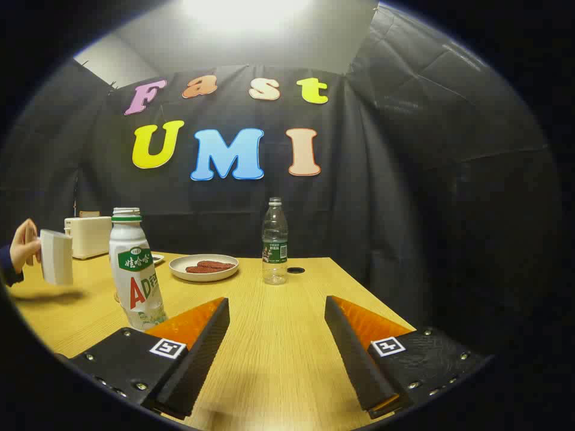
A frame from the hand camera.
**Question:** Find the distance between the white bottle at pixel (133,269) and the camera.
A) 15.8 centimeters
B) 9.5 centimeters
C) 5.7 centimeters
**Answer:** A

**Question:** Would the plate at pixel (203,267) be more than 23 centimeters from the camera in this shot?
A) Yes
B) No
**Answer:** A

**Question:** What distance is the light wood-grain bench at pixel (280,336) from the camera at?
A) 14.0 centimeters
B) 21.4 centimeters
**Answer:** B

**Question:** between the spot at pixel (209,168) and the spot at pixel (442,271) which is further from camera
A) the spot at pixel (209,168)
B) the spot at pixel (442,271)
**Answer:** A

